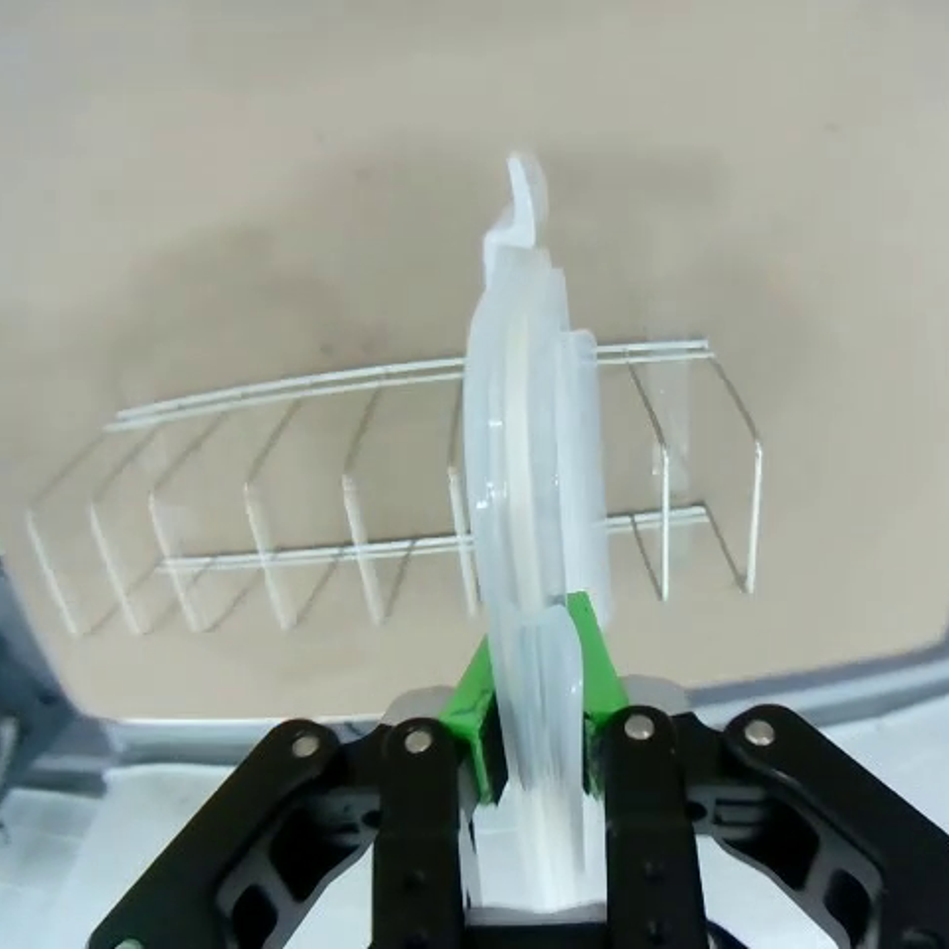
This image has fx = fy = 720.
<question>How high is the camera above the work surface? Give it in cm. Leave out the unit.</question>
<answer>32.0</answer>
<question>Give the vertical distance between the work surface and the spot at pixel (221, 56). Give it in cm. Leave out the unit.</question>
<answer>0.0</answer>
